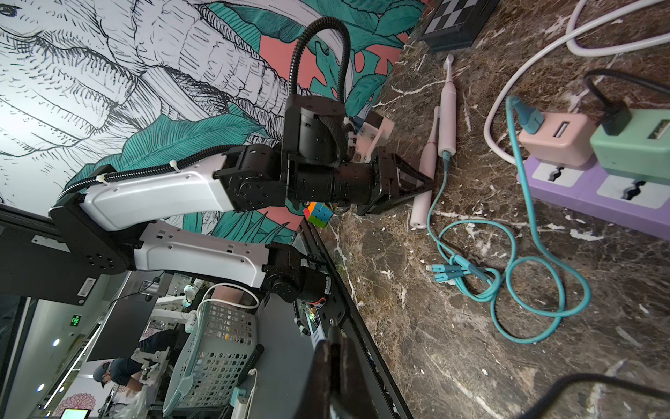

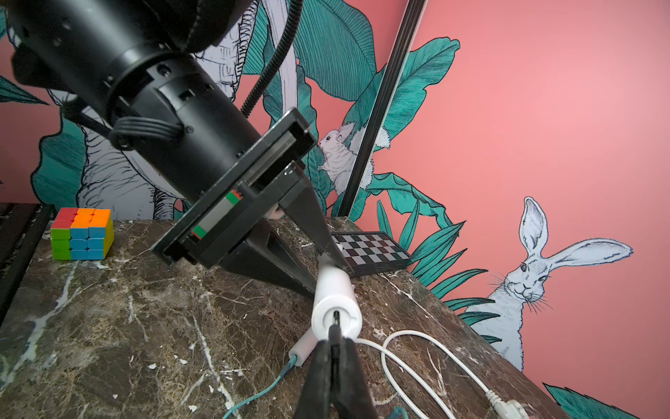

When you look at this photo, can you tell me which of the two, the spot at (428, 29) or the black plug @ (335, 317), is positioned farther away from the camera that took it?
The spot at (428, 29)
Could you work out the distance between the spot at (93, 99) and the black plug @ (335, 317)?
152 mm
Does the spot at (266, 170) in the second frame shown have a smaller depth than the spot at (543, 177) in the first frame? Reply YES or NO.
YES
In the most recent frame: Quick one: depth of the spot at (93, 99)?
112 mm
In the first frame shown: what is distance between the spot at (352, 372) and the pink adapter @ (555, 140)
224 mm
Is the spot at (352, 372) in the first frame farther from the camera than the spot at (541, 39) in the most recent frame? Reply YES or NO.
NO
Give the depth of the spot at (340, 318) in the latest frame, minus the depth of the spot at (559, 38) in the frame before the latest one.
-158 mm
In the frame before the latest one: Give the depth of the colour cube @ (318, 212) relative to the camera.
603 mm
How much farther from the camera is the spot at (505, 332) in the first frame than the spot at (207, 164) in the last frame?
106 mm
